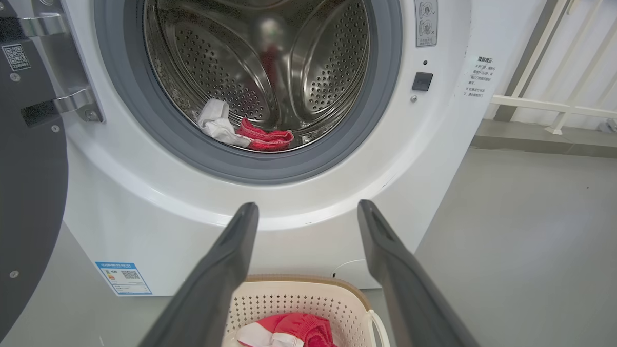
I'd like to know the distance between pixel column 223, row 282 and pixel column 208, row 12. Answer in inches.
25.7 inches
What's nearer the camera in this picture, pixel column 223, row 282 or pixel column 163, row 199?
pixel column 223, row 282
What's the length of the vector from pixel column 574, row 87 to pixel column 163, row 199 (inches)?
80.5 inches
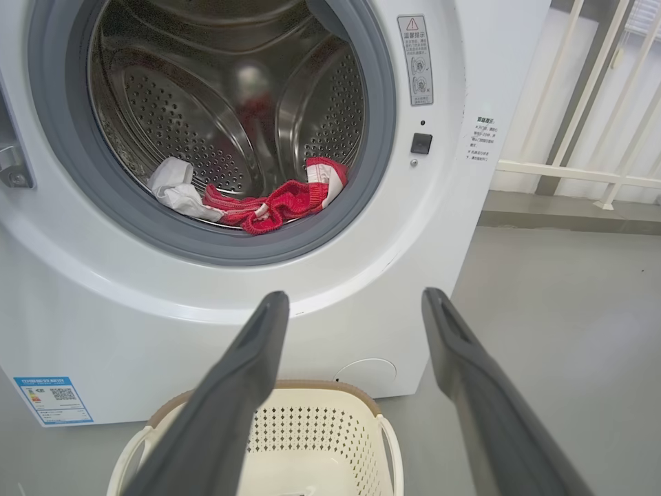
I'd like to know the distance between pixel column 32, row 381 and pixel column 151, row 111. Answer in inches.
19.1 inches
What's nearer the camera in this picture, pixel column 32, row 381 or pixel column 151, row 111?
pixel column 32, row 381
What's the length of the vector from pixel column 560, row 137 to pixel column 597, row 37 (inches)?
15.6 inches
